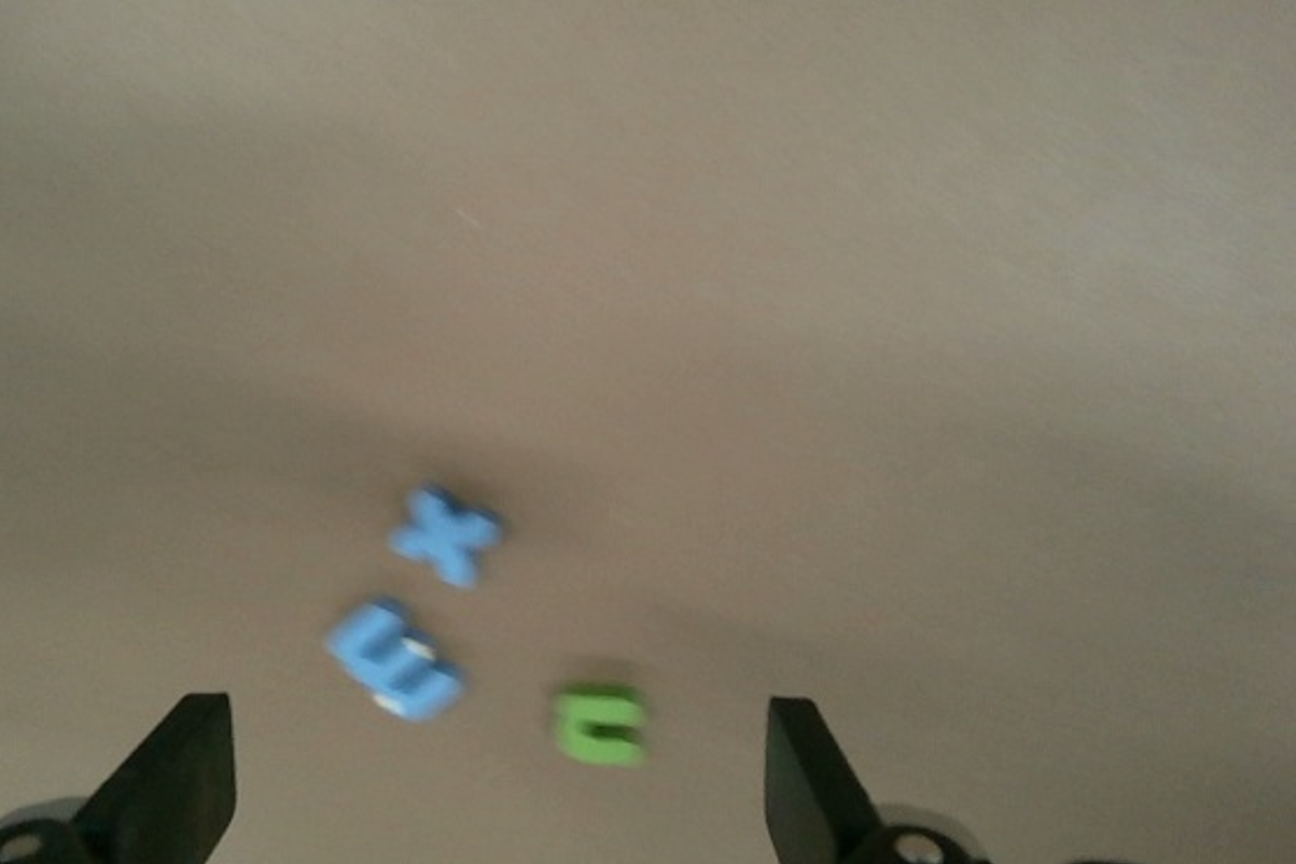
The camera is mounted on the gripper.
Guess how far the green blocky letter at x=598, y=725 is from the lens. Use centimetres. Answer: 28.4cm
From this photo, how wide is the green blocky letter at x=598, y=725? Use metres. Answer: 0.027m
